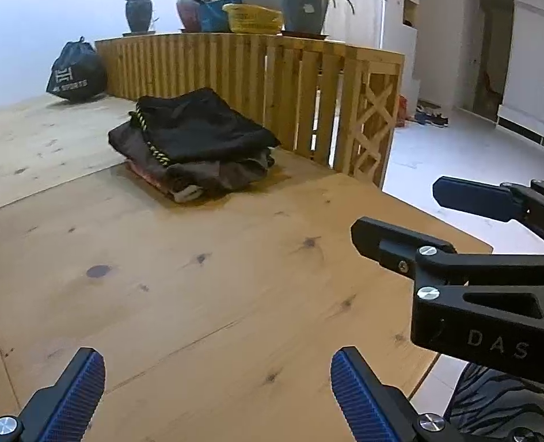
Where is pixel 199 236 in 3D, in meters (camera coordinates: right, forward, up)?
(-0.106, 0.519, -0.022)

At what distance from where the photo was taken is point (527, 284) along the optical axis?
99mm

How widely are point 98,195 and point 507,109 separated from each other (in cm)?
577.4

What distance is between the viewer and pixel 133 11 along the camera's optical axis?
124.5 centimetres

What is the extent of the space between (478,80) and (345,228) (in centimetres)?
584.0

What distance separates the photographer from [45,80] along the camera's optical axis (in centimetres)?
145.7

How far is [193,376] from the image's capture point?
12.26 inches

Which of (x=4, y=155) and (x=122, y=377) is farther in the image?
(x=4, y=155)

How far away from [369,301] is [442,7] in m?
5.28

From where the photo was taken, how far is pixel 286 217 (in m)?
0.59

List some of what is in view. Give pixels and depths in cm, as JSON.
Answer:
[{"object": "wooden table", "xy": [166, 302], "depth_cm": 39.4}]

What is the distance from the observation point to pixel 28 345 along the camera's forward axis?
30.5 cm

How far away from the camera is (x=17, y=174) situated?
26.86 inches

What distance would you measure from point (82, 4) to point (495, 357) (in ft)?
6.70

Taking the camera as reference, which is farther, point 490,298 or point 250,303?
point 250,303

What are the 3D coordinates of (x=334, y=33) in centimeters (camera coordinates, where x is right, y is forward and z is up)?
(69.2, 327.2, 192.3)

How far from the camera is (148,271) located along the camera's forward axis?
0.44 m

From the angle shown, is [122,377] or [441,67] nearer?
[122,377]
